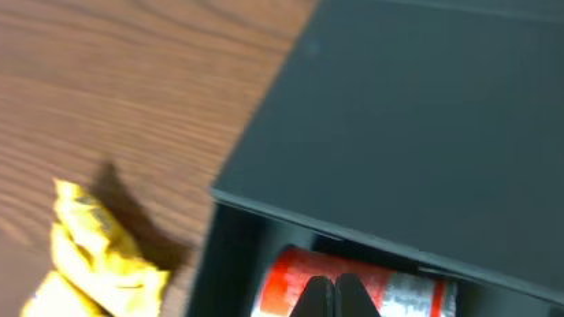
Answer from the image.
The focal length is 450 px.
Please report the distance between the lens and the yellow Apollo snack packet at pixel x=95, y=252. (in inches)
12.6
Please report the distance between the lens and the box. (in inches)
9.4
Please report the distance between the lens and the can. (in inches)
8.8
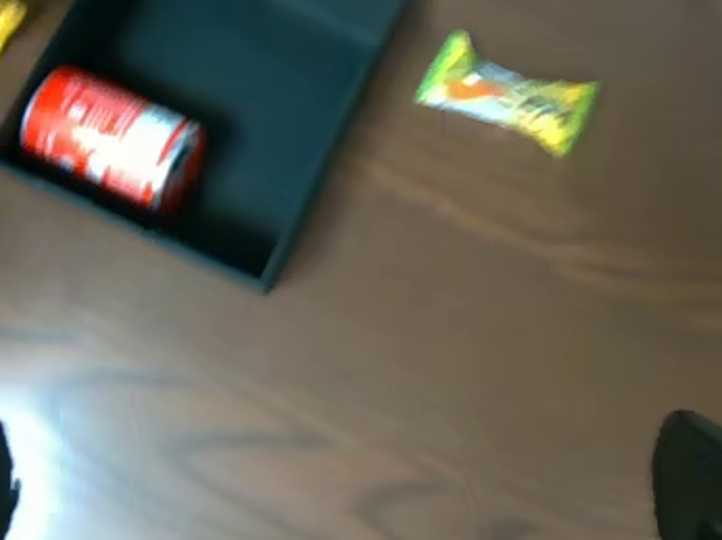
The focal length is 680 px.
Please report the distance between the lens and the can. (in inches)
17.2
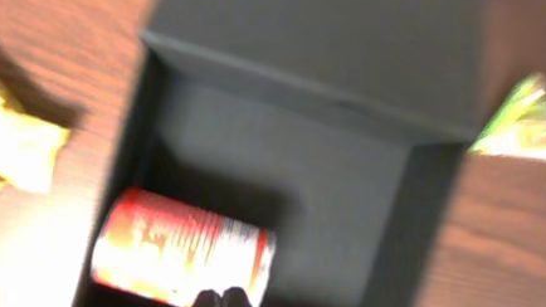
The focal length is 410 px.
Please report the distance between the lens and the can. (in inches)
9.8
